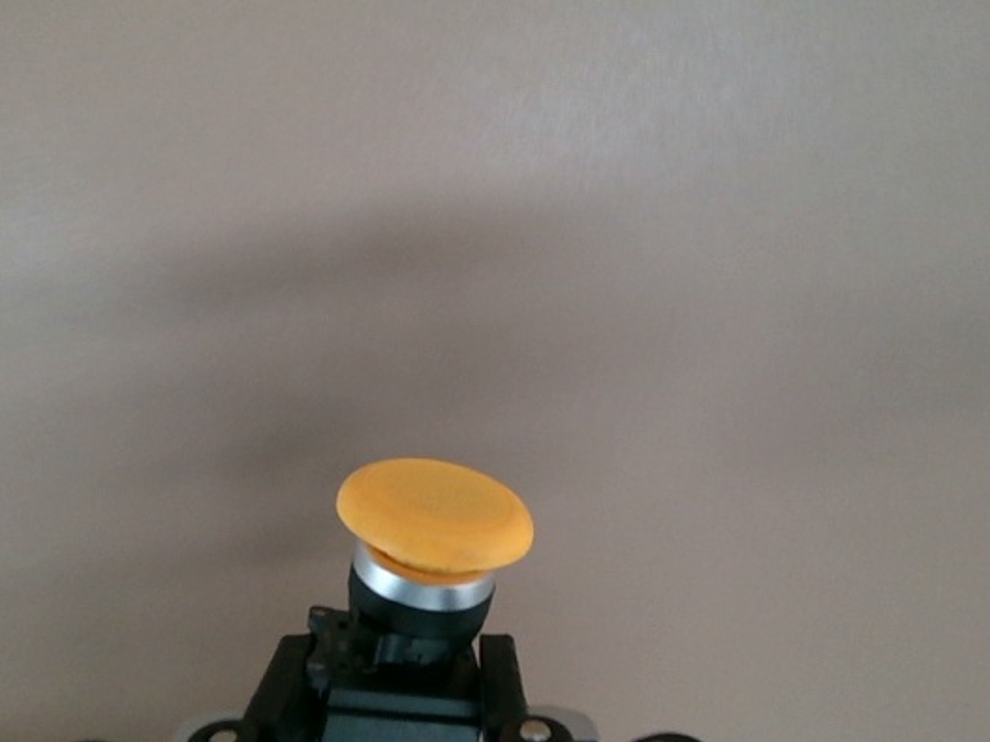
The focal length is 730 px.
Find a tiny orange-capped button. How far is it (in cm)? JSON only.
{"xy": [436, 517], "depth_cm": 13.9}
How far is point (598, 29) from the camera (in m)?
0.276
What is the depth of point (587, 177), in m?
0.293
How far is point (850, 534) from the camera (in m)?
0.331
